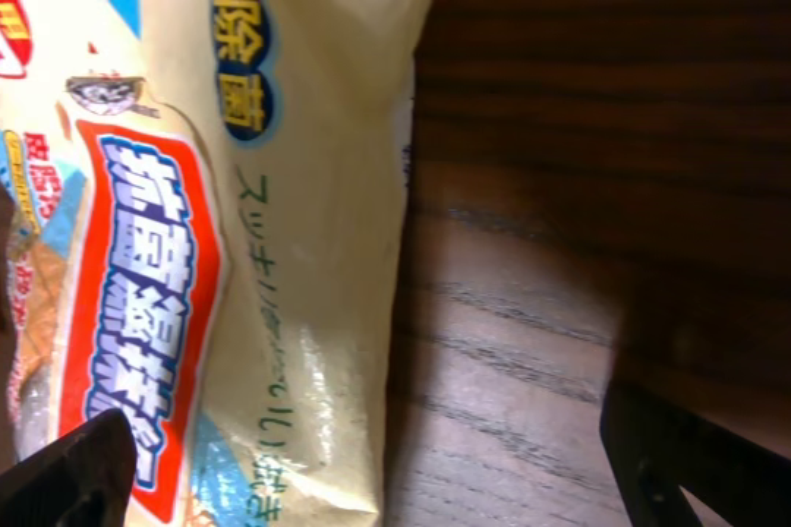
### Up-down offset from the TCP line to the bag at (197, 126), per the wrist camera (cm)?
A correction of 5.9 centimetres up.

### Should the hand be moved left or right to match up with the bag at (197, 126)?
Left, no doubt.

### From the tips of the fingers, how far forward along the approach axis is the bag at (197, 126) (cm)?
0.8 centimetres.

